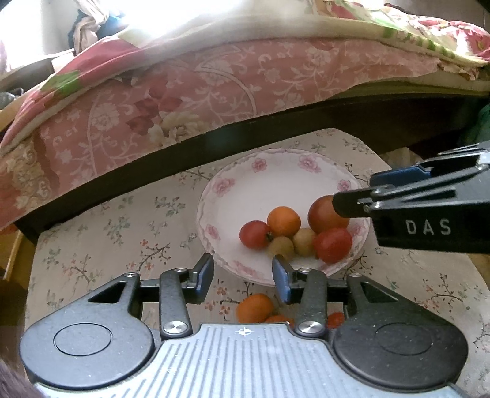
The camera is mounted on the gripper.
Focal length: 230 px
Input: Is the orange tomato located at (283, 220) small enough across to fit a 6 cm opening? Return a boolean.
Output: True
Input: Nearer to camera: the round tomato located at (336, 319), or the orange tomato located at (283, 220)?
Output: The round tomato.
